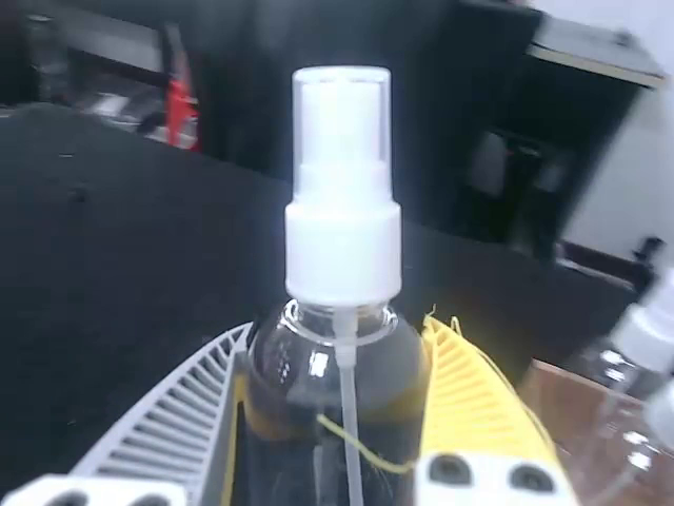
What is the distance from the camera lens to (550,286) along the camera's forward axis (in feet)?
1.419

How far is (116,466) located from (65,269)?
0.330 m

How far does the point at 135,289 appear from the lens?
1.189ft

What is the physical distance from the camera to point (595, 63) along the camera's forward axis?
1.096 meters

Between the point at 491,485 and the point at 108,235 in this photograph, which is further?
the point at 108,235

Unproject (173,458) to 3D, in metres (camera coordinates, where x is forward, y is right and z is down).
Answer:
(0.082, -0.026, 0.036)

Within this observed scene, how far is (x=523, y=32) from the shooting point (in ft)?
1.748

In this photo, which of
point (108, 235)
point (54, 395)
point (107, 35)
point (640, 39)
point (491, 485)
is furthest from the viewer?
point (107, 35)

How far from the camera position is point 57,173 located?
18.15 inches

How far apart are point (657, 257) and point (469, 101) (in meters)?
1.179

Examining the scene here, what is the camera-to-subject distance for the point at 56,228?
0.400 metres

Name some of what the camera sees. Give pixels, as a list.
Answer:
- capped bottle (317, 381)

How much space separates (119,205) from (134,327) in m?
0.152

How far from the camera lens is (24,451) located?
0.261 meters

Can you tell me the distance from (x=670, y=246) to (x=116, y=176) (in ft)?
4.988

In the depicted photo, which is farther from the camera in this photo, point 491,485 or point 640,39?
point 640,39

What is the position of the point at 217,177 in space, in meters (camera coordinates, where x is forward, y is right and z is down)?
(0.502, -0.113, -0.073)

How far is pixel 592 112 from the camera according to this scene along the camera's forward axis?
116.6 cm
